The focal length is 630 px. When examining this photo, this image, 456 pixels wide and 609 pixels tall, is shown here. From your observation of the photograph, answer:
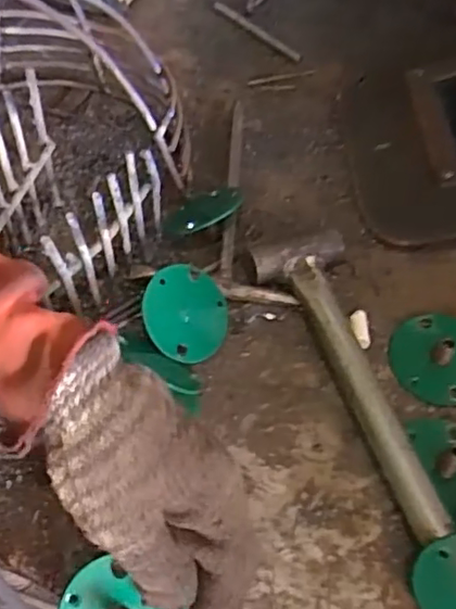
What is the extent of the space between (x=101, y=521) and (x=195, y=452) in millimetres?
55

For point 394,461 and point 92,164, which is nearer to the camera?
point 394,461

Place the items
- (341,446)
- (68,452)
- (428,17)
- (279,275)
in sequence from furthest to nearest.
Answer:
1. (428,17)
2. (279,275)
3. (341,446)
4. (68,452)

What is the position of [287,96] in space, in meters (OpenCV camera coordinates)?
(0.056, -0.197, 0.589)

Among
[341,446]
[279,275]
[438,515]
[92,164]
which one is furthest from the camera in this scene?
[92,164]

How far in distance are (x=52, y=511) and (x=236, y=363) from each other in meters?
0.15

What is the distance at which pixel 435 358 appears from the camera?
0.45 meters

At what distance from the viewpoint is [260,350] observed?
452 mm

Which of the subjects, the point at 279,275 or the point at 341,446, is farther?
the point at 279,275

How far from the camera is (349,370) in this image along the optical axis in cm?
41.6

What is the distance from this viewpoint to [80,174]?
53.0 cm

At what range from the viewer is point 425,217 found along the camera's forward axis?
1.607 feet

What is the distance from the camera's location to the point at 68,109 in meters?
0.56

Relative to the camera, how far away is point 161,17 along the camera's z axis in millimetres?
654

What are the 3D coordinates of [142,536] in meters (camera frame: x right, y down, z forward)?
(-0.041, 0.110, 0.302)

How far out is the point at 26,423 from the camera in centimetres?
29.5

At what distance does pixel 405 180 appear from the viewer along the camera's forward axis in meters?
0.51

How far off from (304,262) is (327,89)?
0.21m

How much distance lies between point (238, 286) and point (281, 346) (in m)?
0.05

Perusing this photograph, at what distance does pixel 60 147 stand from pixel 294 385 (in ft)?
0.97

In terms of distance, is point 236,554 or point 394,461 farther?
point 394,461

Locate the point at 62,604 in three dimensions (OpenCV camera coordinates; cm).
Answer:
(-8.6, 15.6, 32.9)

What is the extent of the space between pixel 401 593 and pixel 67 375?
22.8 centimetres
